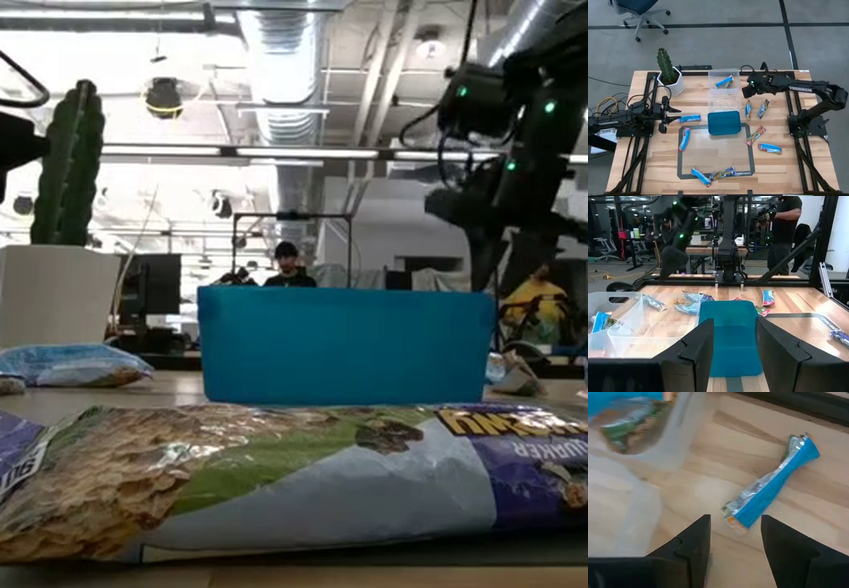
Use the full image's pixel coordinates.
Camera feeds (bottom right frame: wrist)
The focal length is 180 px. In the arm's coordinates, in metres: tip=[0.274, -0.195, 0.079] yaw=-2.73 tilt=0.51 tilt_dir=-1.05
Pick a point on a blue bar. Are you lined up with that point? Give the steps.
Blue bar: pixel (770, 487)
Going straight down, the gripper lands at: (733, 519)
Gap right in the image: about 0.040 m
Gap up in the image: about 0.035 m
Image right, in the arm's axes = (cos(yaw), sin(yaw)) = (cos(-2.73), sin(-2.73)) = (-0.916, -0.400)
Image up, in the arm's axes = (-sin(yaw), cos(yaw)) = (0.400, -0.916)
Move = gap right * image right + gap up * image up = 0.040 * (-0.916, -0.400) + 0.035 * (0.400, -0.916) = (-0.023, -0.048) m
Target = tip + move = (0.274, -0.195) + (-0.023, -0.048) = (0.251, -0.243) m
Distance to move = sqrt((-0.023)^2 + (-0.048)^2) = 0.053 m
Lined up (within 0.02 m)? 0.053 >= 0.02, so no
